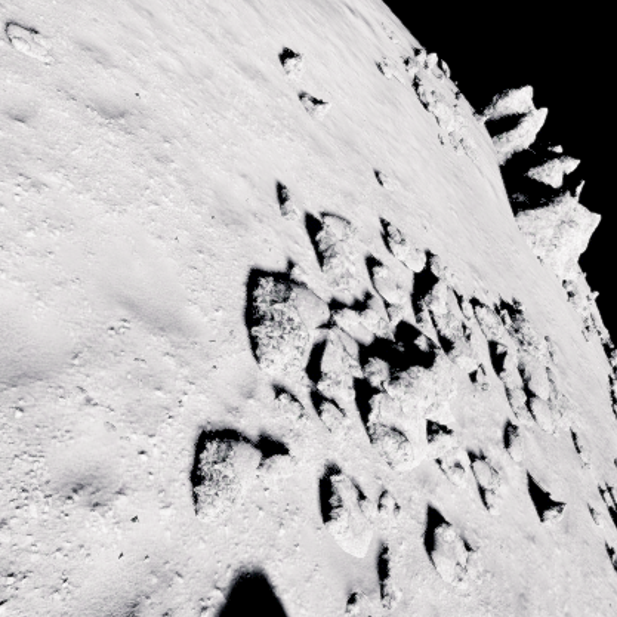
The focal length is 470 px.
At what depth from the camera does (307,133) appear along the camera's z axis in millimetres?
10749

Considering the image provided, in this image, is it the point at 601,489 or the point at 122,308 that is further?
the point at 601,489

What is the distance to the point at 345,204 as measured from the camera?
34.6 feet

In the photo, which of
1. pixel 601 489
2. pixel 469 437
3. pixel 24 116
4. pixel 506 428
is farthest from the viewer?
pixel 601 489

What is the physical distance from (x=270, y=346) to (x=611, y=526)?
47.4 feet

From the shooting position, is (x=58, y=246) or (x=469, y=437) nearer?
(x=58, y=246)

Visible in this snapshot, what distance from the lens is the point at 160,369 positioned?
4920 millimetres

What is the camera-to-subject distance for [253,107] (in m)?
9.52

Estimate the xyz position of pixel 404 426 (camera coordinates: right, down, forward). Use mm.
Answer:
(1485, 1908, 7696)

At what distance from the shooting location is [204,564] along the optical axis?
13.9 feet

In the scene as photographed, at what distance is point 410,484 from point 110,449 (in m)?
5.11

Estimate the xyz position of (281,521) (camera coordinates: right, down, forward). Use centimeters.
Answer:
(-32, 242, 521)

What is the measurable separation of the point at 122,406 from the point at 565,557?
11043mm

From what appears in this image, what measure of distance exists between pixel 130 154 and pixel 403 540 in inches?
258

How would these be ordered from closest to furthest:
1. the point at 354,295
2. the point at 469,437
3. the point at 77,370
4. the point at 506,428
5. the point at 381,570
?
1. the point at 77,370
2. the point at 381,570
3. the point at 354,295
4. the point at 469,437
5. the point at 506,428

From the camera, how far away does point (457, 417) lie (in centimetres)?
996

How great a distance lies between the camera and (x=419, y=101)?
1928 cm

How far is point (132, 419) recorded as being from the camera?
4.37 metres

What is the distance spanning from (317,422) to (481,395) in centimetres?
622

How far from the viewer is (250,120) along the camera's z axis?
9.19 m

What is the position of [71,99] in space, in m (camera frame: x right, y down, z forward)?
(-3.05, -2.67, 5.92)

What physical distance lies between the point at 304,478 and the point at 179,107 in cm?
603

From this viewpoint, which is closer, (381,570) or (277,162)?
(381,570)
